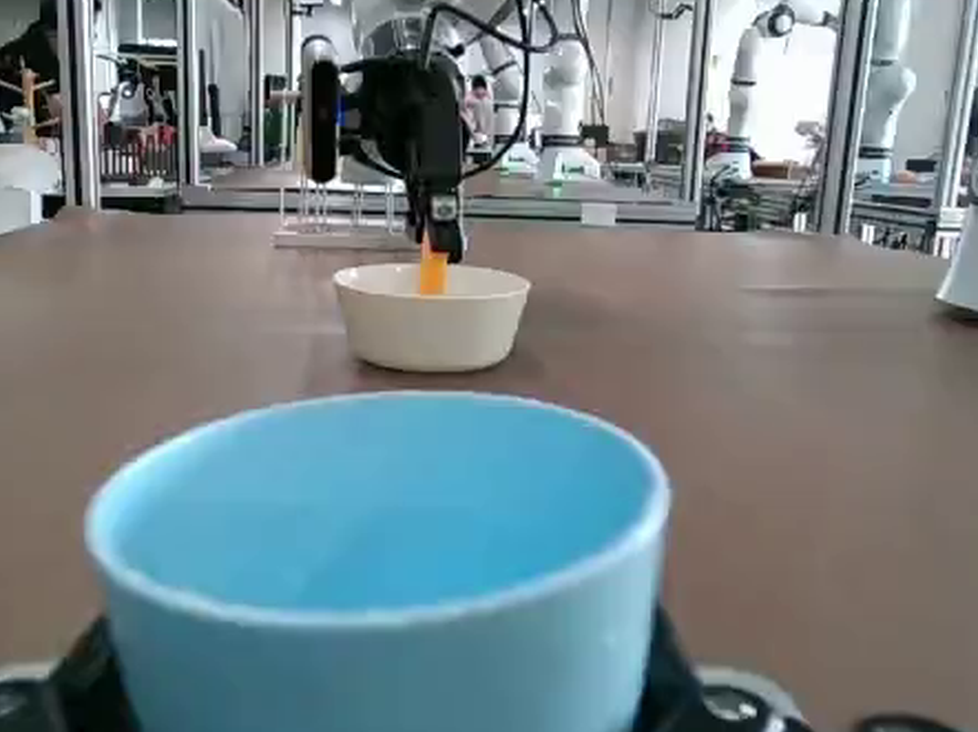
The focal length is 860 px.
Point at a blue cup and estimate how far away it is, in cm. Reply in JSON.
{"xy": [381, 699], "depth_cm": 8.3}
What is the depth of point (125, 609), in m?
0.093
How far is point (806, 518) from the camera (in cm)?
31.7
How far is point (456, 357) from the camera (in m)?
0.484
